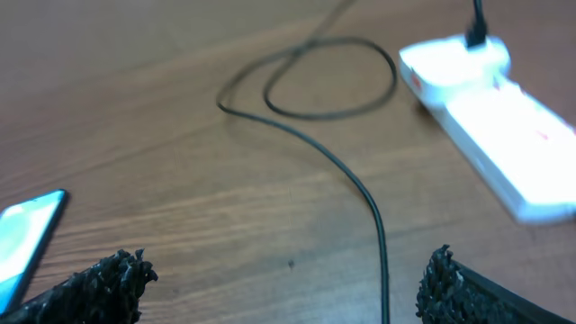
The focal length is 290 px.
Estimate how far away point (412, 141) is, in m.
0.260
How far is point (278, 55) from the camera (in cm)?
44.8
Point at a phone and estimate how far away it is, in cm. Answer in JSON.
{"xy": [29, 219], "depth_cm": 30.1}
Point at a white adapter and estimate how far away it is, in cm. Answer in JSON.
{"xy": [515, 139], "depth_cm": 20.3}
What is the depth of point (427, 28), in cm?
39.5
